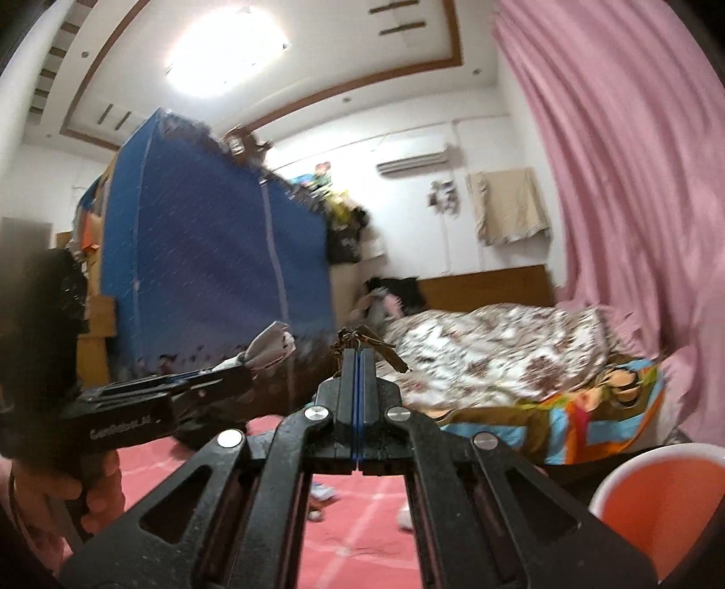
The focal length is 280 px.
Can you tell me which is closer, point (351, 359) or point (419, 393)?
point (351, 359)

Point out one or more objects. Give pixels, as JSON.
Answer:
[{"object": "bucket", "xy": [657, 494]}]

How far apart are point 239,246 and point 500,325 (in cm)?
139.4

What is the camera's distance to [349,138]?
10.257 feet

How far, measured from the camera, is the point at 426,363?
117.2cm

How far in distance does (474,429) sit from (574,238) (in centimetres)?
158.6

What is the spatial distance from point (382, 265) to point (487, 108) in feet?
7.614

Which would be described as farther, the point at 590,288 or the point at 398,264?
the point at 398,264

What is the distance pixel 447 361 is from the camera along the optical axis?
1107 mm

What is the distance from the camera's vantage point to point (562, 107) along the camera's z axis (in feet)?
3.149

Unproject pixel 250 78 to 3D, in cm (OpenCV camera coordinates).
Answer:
(-122.4, -241.9, 236.1)

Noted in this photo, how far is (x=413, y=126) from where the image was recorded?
2.822 meters

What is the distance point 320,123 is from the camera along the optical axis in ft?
10.891

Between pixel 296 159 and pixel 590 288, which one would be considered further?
pixel 296 159

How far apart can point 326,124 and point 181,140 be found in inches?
112.34

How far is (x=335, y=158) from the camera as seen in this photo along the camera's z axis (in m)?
3.176

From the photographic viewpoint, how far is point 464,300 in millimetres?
2459

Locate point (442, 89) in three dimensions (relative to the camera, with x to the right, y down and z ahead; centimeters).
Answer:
(106.7, -244.7, 266.5)
